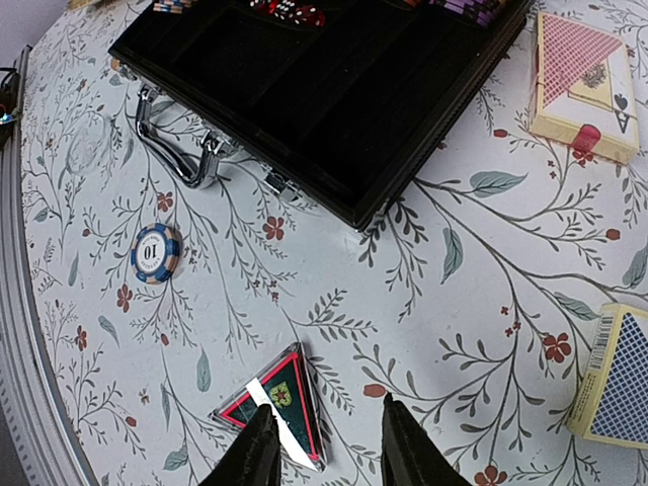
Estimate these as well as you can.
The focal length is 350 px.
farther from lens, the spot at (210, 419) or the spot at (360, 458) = spot at (210, 419)
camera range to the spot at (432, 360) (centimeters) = 15.4
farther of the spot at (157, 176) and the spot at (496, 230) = spot at (157, 176)
